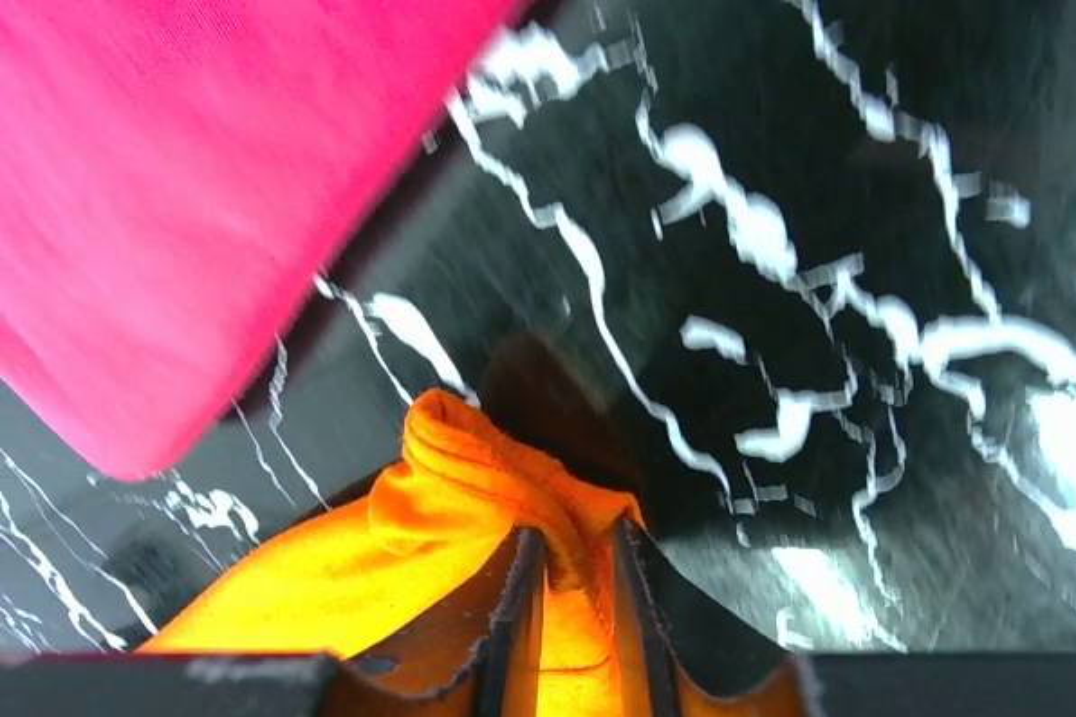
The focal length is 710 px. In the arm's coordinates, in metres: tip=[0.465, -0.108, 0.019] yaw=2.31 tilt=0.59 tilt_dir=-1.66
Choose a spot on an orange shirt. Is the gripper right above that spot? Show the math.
Orange shirt: at (450, 477)
Spot straight below the gripper: (576, 533)
Offset right in the picture: about -0.023 m
Offset up in the picture: about 0.013 m
Picture right, in the arm's axes = (cos(yaw), sin(yaw)) = (cos(2.31), sin(2.31)) = (-0.674, 0.739)
Picture up, in the arm's axes = (-sin(yaw), cos(yaw)) = (-0.739, -0.674)
Move = offset right * picture right + offset up * picture up = -0.023 * (-0.674, 0.739) + 0.013 * (-0.739, -0.674) = (0.006, -0.026) m
Target = tip + move = (0.465, -0.108) + (0.006, -0.026) = (0.471, -0.134) m
Distance to move = sqrt(0.006^2 + (-0.026)^2) = 0.027 m
Lined up (within 0.02 m)? 0.027 >= 0.02, so no
